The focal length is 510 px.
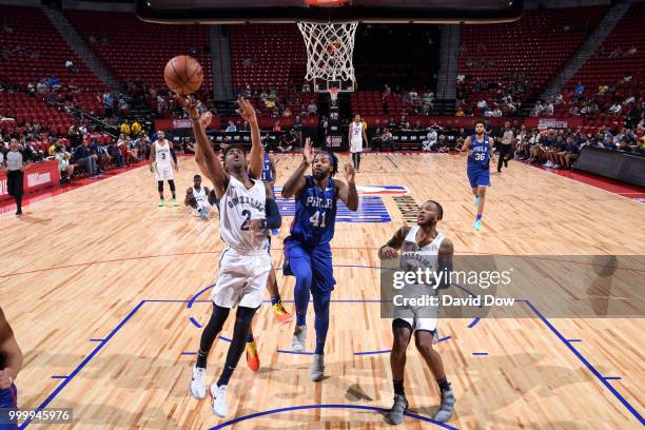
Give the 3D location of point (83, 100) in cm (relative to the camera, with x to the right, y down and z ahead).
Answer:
(-1119, -536, 2400)

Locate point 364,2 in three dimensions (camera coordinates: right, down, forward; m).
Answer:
(0.91, -4.65, 11.21)

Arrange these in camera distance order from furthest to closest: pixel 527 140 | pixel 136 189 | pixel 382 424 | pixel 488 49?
1. pixel 488 49
2. pixel 527 140
3. pixel 136 189
4. pixel 382 424

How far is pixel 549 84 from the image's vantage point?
28.0 m

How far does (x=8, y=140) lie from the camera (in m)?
16.7

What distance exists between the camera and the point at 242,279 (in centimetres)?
381

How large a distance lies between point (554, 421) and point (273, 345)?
2.59 meters

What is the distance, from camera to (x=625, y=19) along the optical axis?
93.1ft

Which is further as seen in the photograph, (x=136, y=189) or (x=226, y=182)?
(x=136, y=189)

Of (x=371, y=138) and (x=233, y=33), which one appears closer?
(x=371, y=138)

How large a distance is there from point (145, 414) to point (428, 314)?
229 centimetres

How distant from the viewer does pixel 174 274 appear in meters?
7.27

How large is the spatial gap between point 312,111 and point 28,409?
74.4 ft

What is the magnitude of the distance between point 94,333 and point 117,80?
26278 millimetres

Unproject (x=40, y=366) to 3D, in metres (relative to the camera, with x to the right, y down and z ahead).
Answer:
(-2.57, 1.38, 4.68)

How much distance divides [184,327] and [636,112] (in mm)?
21930

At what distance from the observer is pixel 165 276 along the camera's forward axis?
719cm

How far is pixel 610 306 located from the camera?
6.09 meters

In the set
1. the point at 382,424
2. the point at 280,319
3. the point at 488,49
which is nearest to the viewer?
the point at 382,424

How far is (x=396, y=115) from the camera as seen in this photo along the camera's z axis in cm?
2547

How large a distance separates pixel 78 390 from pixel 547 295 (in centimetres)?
534

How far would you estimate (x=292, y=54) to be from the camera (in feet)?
99.0
